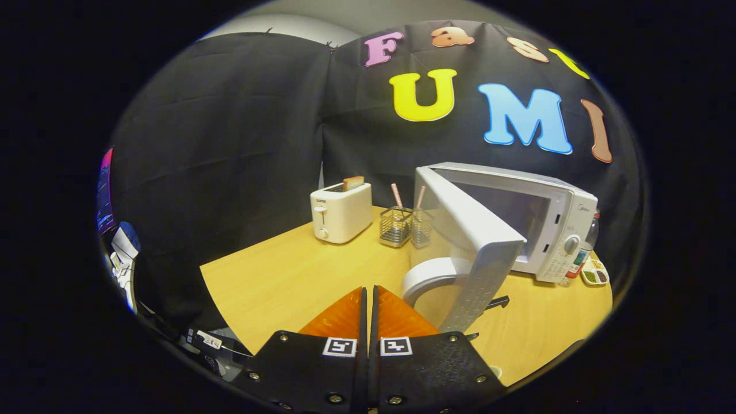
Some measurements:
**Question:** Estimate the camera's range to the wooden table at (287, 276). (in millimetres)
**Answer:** 391

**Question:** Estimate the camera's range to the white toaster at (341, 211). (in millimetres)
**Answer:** 493

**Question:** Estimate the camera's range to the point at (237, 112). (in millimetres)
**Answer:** 539

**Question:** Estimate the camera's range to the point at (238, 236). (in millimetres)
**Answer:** 717

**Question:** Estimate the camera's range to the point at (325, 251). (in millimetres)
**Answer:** 512

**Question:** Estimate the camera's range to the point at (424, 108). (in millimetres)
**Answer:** 638

